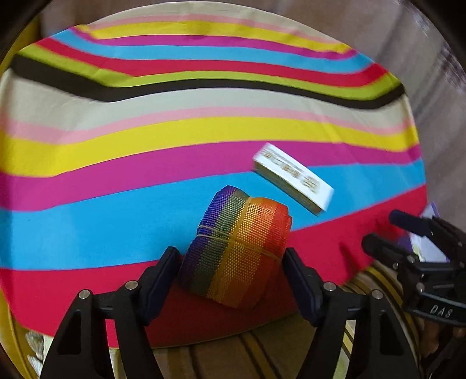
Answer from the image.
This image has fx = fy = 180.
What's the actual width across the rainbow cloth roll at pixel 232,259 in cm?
around 5.2 cm

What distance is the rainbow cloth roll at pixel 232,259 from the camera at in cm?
around 9.4 cm

